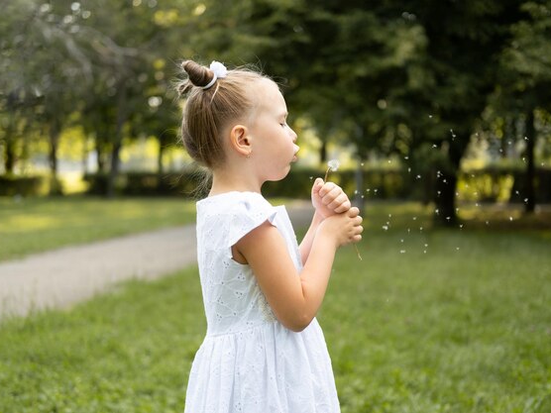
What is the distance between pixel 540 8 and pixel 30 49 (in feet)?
21.9

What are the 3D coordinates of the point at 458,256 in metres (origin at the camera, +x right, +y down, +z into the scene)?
(2.51, 0.68, 9.23)

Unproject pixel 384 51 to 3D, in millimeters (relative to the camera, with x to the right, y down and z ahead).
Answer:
(1690, -2423, 10497)

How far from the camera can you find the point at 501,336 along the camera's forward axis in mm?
5141

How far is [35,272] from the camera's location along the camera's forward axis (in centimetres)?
864

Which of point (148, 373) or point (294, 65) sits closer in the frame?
point (148, 373)

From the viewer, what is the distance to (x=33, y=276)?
8338 mm

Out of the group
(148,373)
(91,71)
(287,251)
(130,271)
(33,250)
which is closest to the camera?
(287,251)

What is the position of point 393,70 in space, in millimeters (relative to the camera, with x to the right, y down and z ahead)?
(1908, -2187, 10853)

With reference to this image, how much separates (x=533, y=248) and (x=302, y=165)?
1865 cm

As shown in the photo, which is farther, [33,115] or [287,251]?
[33,115]

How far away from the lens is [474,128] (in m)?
11.2

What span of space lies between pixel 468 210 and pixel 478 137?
6417 mm

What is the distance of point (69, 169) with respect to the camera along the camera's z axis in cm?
6407

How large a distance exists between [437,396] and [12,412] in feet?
8.02

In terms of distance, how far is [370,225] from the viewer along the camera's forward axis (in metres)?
14.4

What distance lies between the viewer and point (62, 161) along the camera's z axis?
54.4 meters

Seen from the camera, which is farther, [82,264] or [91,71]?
[91,71]

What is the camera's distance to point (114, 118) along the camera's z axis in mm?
29649

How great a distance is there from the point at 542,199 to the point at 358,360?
59.0 feet

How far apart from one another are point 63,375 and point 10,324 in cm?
133

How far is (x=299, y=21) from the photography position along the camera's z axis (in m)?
11.2

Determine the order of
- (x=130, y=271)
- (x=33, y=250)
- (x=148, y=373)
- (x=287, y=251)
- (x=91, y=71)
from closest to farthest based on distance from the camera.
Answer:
(x=287, y=251) → (x=148, y=373) → (x=130, y=271) → (x=33, y=250) → (x=91, y=71)
